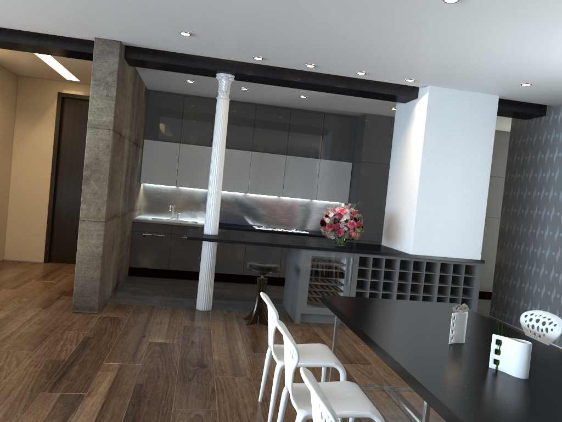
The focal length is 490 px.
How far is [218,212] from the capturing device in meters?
6.00

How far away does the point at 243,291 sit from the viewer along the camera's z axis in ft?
24.1

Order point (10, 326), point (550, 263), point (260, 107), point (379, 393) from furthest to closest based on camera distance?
point (260, 107) > point (550, 263) > point (10, 326) > point (379, 393)

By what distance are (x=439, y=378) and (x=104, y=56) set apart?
184 inches

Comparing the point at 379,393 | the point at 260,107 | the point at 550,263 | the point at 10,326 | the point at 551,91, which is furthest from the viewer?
the point at 260,107

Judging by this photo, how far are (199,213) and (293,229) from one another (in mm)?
1677

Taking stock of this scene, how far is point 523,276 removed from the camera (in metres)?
6.63

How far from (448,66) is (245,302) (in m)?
3.87

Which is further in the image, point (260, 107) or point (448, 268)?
point (260, 107)

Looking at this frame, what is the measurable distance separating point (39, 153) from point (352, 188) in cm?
523

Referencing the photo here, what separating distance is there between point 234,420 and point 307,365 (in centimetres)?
62

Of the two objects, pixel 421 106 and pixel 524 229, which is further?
pixel 524 229

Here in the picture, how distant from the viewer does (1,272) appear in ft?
22.9

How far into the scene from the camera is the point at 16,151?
788cm

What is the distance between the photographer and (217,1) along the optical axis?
3898 mm

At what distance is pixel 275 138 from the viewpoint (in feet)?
27.3

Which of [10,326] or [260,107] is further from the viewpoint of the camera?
[260,107]

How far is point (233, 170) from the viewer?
27.0 ft

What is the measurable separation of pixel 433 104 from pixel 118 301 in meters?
4.55

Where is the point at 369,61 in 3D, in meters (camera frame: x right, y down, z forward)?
(0.94, -1.57, 5.14)

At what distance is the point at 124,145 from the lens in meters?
6.15

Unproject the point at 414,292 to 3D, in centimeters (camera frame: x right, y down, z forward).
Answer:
(170, 103, 620)

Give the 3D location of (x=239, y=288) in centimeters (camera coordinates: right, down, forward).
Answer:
(-65, 120, 751)
